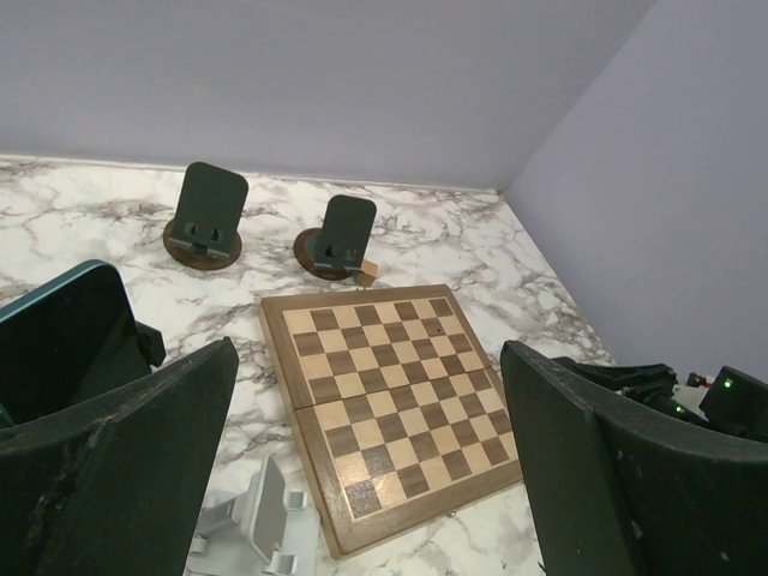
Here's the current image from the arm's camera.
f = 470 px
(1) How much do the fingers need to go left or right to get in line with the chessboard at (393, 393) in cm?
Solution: 1.3 cm right
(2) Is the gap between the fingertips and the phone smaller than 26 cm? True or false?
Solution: true
